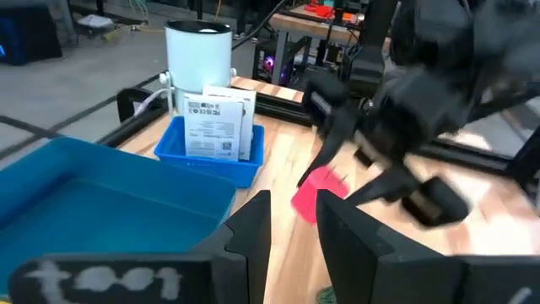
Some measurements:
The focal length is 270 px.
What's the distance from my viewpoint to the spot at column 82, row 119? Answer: 2.06 meters.
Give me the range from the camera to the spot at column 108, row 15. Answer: 4.48 meters.
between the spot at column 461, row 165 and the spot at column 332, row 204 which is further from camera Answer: The spot at column 461, row 165.
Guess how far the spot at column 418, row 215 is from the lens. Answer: 0.27 meters.
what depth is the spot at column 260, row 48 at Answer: 2.54 meters.
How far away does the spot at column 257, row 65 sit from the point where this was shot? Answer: 2.63 meters.
